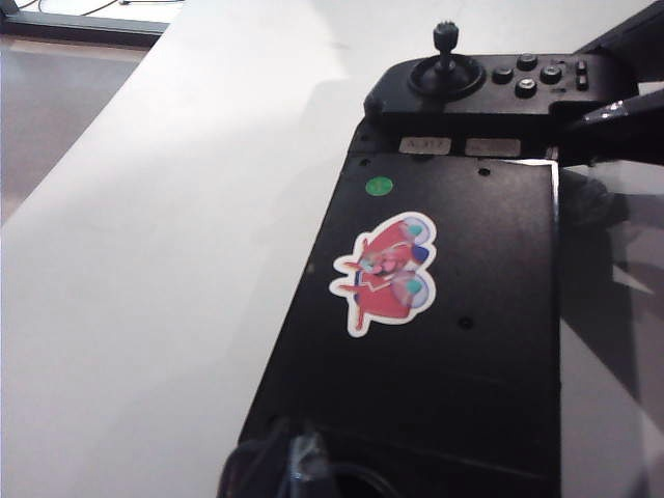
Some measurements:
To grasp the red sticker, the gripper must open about 4 cm.
